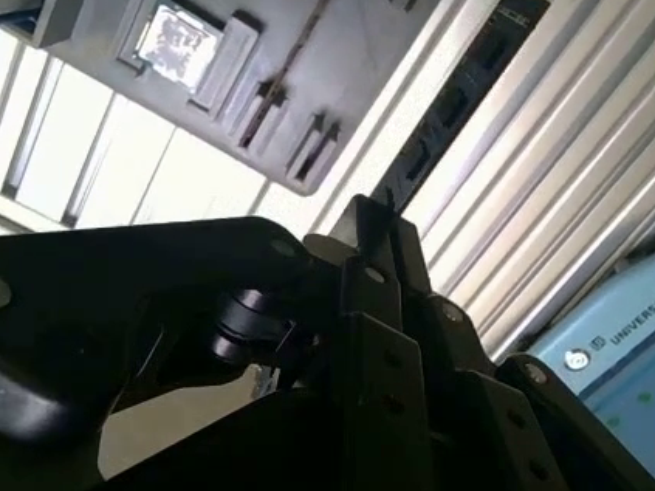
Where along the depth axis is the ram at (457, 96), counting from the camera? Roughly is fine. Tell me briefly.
Around 14 centimetres.

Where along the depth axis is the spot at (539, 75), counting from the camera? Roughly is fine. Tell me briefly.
Around 34 centimetres.

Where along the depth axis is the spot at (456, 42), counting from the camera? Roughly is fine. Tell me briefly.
Around 34 centimetres.

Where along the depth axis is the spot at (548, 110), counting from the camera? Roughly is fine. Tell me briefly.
Around 35 centimetres.

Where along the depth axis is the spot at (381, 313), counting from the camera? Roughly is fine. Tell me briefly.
Around 10 centimetres.

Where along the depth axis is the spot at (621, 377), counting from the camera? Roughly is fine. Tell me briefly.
Around 40 centimetres.

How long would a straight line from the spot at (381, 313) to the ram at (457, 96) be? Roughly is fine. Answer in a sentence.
The distance is about 6 centimetres.

